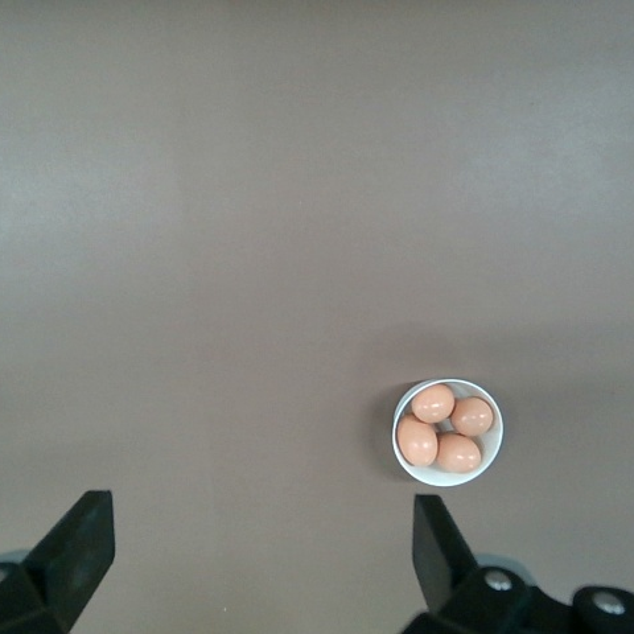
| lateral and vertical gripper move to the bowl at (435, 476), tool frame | Right: 15.7 centimeters, down: 15.2 centimeters. |
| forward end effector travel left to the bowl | 36.5 centimeters. |
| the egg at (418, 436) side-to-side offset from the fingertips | Right: 13.5 centimeters. |
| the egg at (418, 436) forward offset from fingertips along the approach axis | 35.7 centimeters. |
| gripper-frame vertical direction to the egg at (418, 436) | Down. |
